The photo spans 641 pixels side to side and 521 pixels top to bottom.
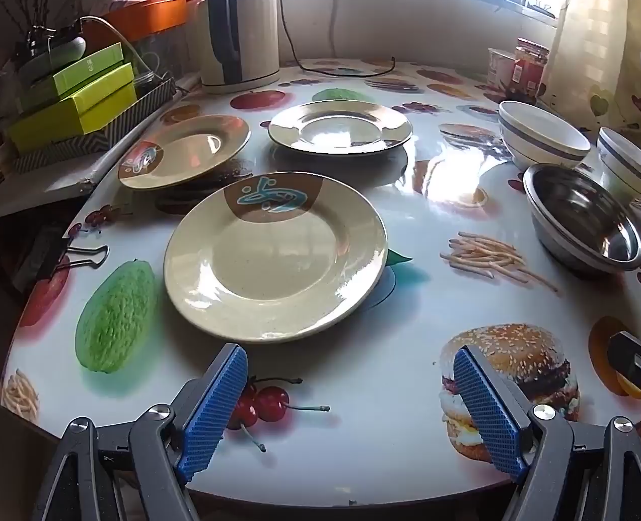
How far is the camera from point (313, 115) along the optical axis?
33.2 centimetres

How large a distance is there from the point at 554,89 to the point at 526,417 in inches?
31.51

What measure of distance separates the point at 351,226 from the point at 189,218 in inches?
4.78

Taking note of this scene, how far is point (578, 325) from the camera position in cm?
15.5

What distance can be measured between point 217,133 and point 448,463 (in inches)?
14.14

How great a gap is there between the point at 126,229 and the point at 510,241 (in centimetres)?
32.3

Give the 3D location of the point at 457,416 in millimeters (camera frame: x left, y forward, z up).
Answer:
(-68, 130, -79)

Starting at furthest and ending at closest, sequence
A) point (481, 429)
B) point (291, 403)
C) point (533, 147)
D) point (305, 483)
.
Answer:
point (533, 147)
point (291, 403)
point (305, 483)
point (481, 429)

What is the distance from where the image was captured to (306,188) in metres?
0.238

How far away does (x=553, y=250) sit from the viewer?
0.188 metres

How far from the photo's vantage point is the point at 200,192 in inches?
10.26

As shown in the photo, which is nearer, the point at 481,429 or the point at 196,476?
the point at 481,429

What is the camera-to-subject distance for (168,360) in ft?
0.517

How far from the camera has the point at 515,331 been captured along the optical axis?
0.159 metres

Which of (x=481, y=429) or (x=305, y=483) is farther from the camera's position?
(x=305, y=483)

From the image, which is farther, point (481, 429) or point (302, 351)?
point (302, 351)

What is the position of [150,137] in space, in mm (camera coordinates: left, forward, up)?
(209, 314, 147)

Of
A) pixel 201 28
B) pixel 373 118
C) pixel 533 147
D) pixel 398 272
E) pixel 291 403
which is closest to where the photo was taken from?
pixel 291 403

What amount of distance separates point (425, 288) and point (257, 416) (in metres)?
0.123

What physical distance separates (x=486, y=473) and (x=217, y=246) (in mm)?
215

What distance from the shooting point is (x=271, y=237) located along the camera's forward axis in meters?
0.214

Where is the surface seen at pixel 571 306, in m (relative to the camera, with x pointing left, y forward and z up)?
(-0.178, 0.165, -0.033)

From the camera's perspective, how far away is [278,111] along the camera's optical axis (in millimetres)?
373
